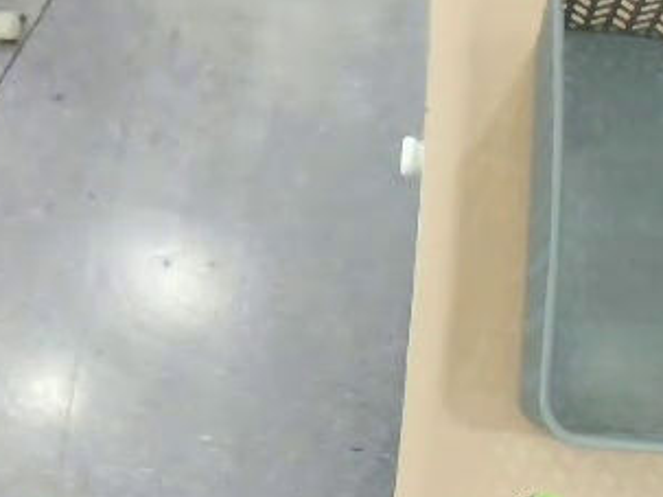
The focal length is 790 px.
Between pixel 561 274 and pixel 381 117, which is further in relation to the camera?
pixel 381 117

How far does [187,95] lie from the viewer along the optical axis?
59.21 inches

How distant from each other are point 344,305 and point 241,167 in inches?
12.62

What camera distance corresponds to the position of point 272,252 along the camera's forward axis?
1.423m

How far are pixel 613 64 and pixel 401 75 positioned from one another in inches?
37.74

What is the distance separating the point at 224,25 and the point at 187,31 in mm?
76

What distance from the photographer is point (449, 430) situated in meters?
0.502

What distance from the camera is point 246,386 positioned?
1375 millimetres

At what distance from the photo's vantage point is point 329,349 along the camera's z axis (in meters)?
1.378

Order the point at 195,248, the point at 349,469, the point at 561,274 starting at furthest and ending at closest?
the point at 195,248 → the point at 349,469 → the point at 561,274

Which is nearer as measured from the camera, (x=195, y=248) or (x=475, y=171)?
(x=475, y=171)

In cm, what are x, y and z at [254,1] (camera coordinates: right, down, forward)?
(-14.8, -49.6, 153.8)

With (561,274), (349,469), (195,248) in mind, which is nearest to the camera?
(561,274)

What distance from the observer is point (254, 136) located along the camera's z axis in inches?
57.99

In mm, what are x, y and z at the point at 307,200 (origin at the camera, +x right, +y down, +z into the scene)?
(-43, -87, 1439)

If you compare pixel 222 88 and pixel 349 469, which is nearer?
pixel 349 469

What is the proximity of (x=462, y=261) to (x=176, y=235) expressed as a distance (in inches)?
39.09

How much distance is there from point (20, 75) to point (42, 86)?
0.063 m

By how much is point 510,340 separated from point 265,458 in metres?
0.917

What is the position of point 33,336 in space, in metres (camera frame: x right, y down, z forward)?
(-0.559, 0.165, 1.422)

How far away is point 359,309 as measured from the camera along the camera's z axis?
1390mm

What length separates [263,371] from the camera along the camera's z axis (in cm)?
137.9

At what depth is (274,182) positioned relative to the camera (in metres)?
1.450
